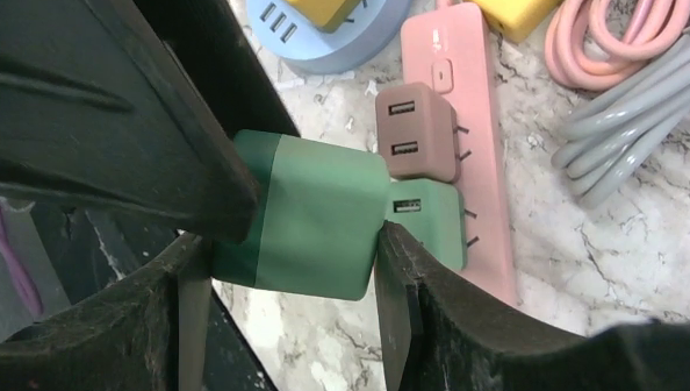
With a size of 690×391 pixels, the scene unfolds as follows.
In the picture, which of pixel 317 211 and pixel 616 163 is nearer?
pixel 317 211

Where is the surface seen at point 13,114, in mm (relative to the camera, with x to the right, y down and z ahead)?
(-69, -17, 100)

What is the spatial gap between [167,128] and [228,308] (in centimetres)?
26.4

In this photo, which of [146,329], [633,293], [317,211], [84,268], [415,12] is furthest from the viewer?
[84,268]

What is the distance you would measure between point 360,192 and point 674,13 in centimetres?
18.7

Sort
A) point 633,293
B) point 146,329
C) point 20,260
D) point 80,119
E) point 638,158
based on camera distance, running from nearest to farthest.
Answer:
point 146,329 → point 80,119 → point 638,158 → point 633,293 → point 20,260

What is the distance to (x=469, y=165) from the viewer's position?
9.79 inches

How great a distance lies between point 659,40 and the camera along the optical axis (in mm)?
221

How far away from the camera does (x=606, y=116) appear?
200mm

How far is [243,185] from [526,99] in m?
0.203

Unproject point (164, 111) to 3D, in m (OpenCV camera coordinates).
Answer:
(-0.037, -0.017, 0.099)

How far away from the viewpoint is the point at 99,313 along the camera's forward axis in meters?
0.080

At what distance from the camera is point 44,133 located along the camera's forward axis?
0.333 feet

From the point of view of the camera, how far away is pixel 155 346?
0.272 feet

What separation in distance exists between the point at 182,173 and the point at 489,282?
0.175 meters

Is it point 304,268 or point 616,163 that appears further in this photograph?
point 616,163

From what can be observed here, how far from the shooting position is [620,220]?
0.243 meters

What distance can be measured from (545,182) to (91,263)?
35.2cm

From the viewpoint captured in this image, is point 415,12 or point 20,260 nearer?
point 415,12

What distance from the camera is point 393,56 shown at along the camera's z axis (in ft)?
0.996

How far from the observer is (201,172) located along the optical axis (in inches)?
4.12

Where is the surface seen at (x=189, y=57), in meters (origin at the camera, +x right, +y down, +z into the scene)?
(-0.046, -0.040, 0.144)

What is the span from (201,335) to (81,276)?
0.350 meters
